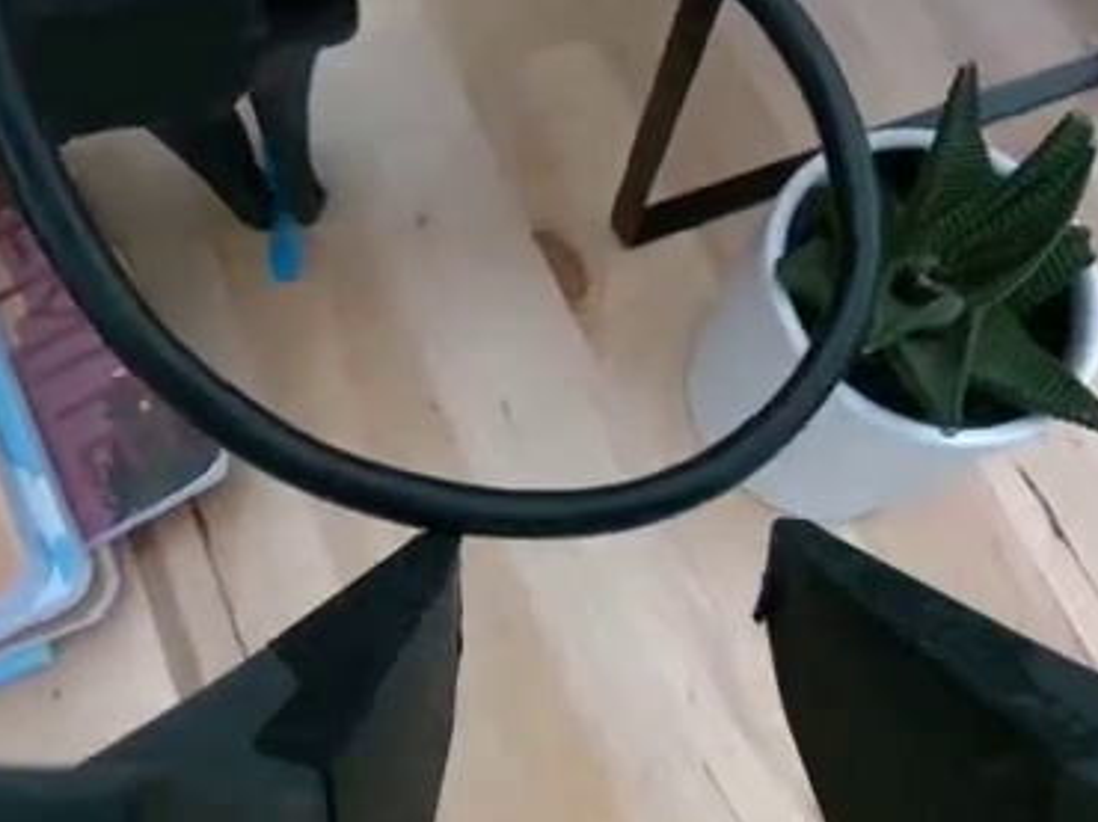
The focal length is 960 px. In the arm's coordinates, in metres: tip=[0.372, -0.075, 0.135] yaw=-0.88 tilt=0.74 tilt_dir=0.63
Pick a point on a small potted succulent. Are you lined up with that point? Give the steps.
Small potted succulent: at (939, 286)
Where the gripper would land, going straight down: (533, 675)
Error right in the image ≈ 0.073 m
Error up in the image ≈ 0.064 m
Image right, in the arm's axes = (cos(yaw), sin(yaw)) = (cos(-0.88), sin(-0.88)) = (0.637, -0.771)
Image up, in the arm's axes = (-sin(yaw), cos(yaw)) = (0.771, 0.637)
Move = error right · image right + error up · image up = 0.073 · (0.637, -0.771) + 0.064 · (0.771, 0.637) = (0.096, -0.016) m
New position = tip + move = (0.372, -0.075) + (0.096, -0.016) = (0.468, -0.091) m
Distance to move = √(0.096² + (-0.016)²) = 0.097 m
Lined up (within 0.02 m)? 0.097 ≥ 0.02, so no
